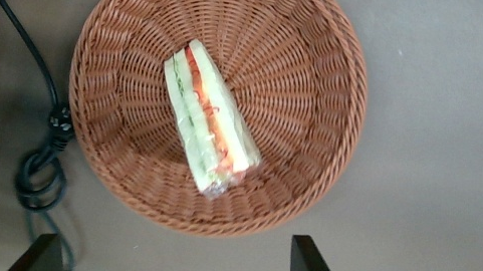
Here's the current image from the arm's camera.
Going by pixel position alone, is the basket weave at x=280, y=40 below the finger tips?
No
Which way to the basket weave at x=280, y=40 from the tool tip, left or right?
Right
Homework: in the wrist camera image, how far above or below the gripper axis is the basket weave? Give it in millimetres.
89 millimetres up
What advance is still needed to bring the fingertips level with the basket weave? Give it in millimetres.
258 millimetres
